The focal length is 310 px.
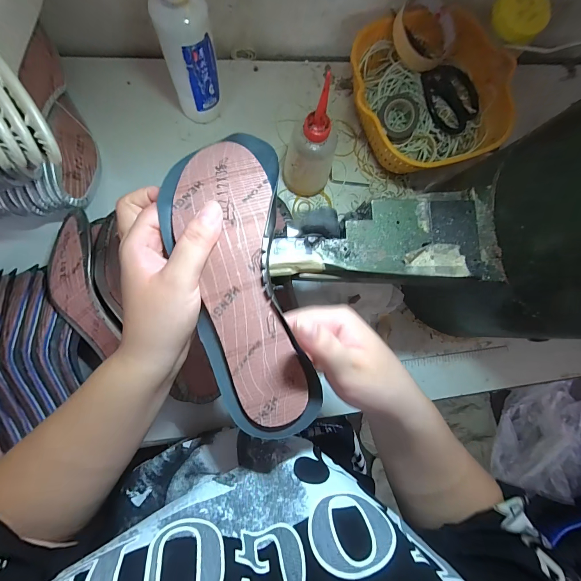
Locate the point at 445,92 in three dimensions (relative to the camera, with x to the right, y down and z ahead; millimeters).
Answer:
(215, -273, 436)

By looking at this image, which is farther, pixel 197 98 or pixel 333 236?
pixel 197 98

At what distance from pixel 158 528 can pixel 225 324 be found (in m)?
0.14

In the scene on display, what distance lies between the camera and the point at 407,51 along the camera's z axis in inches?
16.07

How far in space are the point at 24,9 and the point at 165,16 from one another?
0.377ft

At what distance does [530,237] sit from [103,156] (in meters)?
0.49

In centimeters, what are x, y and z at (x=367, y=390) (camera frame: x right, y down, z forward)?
(5.4, 7.1, 21.2)

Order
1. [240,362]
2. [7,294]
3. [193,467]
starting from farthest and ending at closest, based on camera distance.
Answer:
[7,294] → [193,467] → [240,362]

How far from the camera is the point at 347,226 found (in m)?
0.27

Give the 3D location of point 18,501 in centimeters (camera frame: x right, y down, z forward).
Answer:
(-20.5, 16.0, 23.0)

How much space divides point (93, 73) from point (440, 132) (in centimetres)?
47.2

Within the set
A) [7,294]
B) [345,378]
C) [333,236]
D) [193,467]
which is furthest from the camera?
[7,294]

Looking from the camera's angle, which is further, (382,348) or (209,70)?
(209,70)

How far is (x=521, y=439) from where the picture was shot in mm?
1156

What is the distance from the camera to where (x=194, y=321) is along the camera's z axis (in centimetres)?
22.9

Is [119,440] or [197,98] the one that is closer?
[119,440]

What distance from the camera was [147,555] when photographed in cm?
18.0

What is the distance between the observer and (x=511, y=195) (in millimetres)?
266

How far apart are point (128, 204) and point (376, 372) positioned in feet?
0.76

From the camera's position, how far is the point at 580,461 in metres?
1.13

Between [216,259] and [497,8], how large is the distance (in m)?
0.49

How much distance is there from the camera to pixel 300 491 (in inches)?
9.11

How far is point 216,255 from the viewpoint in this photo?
226 millimetres
